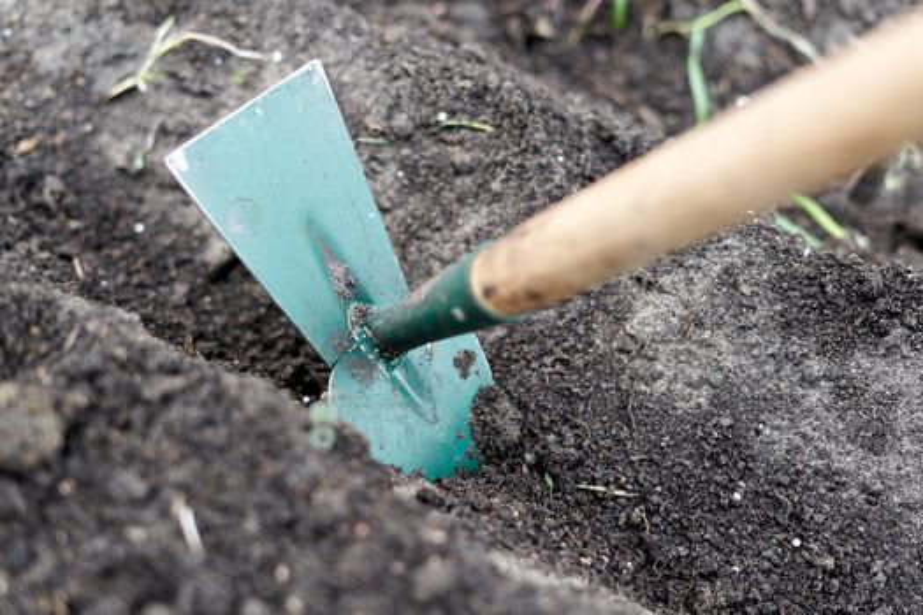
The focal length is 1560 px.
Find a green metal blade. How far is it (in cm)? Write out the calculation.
Location: (333, 266)
Endpoints: (241, 108), (452, 473)
Apparent size = sqrt((452 - 241)^2 + (473 - 108)^2) = 422 px
True size ≈ 19.3 cm
Distance = focal length * true size / apparent size = 1560 * 19.3 / 422 = 71.3 cm
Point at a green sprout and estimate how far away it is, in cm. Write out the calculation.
Location: (174, 44)
Endpoints: (106, 92), (280, 53)
Apparent size = sqrt((280 - 106)^2 + (92 - 53)^2) = 178 px
True size ≈ 9.6 cm
Distance = focal length * true size / apparent size = 1560 * 9.6 / 178 = 84.1 cm
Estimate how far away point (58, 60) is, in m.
0.842
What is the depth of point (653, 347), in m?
0.745
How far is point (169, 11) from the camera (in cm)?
86.7
